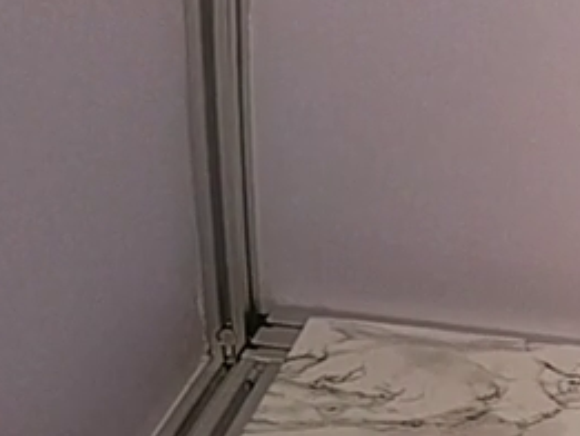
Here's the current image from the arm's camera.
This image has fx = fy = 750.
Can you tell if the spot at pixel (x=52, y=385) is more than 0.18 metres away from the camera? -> Yes.
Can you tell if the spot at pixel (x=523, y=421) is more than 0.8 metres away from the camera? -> No.
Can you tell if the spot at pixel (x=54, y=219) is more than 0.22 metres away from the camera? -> Yes.
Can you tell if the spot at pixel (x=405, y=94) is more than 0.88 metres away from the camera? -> No.
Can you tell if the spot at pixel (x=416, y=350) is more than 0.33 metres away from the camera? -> Yes.
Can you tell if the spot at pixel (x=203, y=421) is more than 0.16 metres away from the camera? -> Yes.
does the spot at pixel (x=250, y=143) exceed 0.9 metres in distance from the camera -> No.
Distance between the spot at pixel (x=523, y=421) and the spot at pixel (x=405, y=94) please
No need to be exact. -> 0.21 metres.
